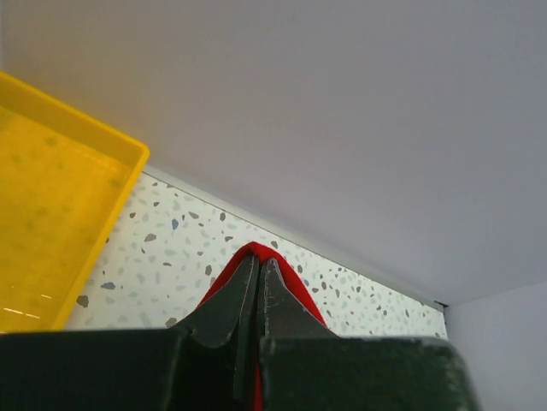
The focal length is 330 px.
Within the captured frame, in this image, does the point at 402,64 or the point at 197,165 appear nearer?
the point at 402,64

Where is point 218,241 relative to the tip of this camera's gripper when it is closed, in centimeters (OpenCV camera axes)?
(-10.8, 4.0, 49.0)

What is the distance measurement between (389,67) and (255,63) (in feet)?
0.583

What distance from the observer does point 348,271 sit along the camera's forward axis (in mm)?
811

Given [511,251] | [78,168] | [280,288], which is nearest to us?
[280,288]

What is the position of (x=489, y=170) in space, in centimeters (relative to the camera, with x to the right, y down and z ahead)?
(35.4, -6.3, 55.5)

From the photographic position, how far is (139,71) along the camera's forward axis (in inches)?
18.81

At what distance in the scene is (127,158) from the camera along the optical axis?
0.579 m

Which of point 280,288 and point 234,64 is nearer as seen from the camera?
point 280,288

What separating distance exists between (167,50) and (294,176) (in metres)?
0.291

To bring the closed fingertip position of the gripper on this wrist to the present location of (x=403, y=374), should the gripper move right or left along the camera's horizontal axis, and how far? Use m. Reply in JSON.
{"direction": "right", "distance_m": 0.020}

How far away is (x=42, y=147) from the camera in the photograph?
0.525 meters

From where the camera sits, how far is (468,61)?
414 millimetres

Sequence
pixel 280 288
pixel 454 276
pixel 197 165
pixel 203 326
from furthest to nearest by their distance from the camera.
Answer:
1. pixel 454 276
2. pixel 197 165
3. pixel 280 288
4. pixel 203 326

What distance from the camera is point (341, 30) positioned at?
0.402 m

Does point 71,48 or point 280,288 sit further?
point 71,48

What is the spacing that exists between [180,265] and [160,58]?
327 mm

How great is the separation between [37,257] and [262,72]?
0.404 metres

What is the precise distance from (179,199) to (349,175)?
322 mm

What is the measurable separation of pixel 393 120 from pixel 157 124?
37.7 cm

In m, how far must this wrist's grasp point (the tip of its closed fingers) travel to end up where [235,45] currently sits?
0.373

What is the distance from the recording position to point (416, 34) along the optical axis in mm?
396

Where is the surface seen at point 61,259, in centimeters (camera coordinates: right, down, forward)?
(-31.2, 7.3, 47.3)

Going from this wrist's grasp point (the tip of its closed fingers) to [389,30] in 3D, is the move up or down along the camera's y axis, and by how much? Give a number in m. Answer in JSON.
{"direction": "up", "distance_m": 0.238}

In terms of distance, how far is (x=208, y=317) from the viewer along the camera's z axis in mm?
82

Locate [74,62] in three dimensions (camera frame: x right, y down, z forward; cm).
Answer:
(-29.7, -21.1, 47.8)

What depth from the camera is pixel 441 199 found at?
24.51 inches
